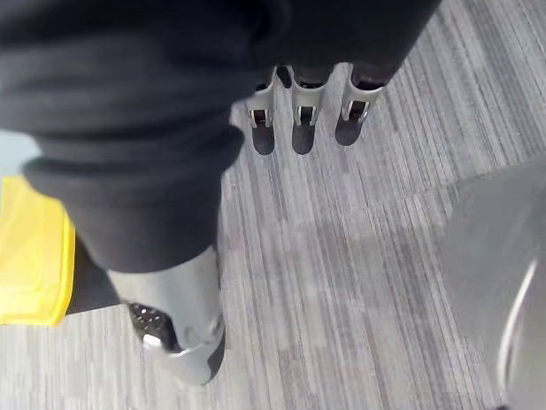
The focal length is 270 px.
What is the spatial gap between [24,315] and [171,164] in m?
0.70

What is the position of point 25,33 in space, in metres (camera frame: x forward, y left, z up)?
(0.034, 0.033, 0.023)

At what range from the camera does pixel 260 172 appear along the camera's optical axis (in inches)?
30.34

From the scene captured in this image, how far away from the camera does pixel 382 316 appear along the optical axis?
1.696 feet

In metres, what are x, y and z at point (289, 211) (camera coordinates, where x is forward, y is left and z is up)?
(0.686, -0.043, -0.015)

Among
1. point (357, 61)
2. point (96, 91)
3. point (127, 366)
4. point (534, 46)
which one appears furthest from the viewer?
point (127, 366)

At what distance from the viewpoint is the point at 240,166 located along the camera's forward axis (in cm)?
82.4

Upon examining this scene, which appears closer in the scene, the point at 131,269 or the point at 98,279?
the point at 131,269

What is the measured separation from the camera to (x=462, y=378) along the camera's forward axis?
0.43 m

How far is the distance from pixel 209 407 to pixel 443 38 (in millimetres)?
1055

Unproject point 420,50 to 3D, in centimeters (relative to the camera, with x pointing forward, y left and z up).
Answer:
(58.8, -31.8, 33.1)

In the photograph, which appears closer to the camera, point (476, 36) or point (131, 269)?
point (131, 269)

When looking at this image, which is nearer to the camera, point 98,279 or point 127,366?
point 98,279

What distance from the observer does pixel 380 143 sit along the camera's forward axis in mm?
594

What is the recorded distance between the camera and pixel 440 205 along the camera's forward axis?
1.659 ft

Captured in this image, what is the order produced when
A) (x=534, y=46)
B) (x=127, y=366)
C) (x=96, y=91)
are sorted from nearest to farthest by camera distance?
(x=96, y=91) < (x=534, y=46) < (x=127, y=366)

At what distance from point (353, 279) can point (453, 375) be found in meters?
0.23

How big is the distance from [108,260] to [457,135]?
0.62m

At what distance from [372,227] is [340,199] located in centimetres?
9.8

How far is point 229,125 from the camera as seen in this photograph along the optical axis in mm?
56

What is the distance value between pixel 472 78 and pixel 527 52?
90mm

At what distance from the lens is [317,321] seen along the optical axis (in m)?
0.59

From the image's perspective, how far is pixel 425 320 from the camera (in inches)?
18.82
